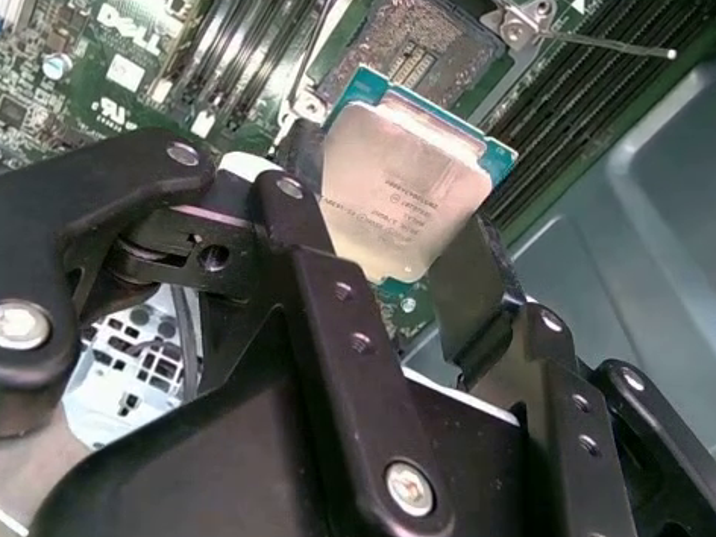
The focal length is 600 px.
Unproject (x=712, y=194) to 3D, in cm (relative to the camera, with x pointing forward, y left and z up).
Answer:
(20.0, -11.7, 2.4)

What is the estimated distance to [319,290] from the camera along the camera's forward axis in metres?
0.084

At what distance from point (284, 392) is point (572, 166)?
0.217 meters

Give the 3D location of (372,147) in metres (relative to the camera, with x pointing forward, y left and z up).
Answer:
(0.138, -0.003, 0.028)

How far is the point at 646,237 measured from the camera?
21.4cm

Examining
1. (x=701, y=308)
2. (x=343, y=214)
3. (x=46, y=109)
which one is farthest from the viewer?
(x=46, y=109)

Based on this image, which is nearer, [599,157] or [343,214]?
[343,214]

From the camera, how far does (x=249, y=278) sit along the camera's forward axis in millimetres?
106

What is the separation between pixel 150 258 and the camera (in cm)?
9.9

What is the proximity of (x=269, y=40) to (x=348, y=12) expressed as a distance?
0.032m

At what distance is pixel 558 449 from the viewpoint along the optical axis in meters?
0.083

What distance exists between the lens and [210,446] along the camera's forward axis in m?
0.064

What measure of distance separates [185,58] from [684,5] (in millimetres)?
186

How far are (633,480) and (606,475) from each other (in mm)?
27

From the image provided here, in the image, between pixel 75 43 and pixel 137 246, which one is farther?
pixel 75 43

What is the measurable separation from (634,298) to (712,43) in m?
0.104

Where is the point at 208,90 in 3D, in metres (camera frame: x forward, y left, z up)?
(0.237, 0.060, 0.071)

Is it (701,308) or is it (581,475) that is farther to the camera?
(701,308)

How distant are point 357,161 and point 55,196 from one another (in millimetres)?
74

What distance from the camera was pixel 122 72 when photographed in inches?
9.45

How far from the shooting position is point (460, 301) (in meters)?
0.142

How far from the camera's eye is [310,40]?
22.8cm

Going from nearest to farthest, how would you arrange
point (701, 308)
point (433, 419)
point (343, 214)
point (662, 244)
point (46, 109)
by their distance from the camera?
1. point (433, 419)
2. point (343, 214)
3. point (701, 308)
4. point (662, 244)
5. point (46, 109)
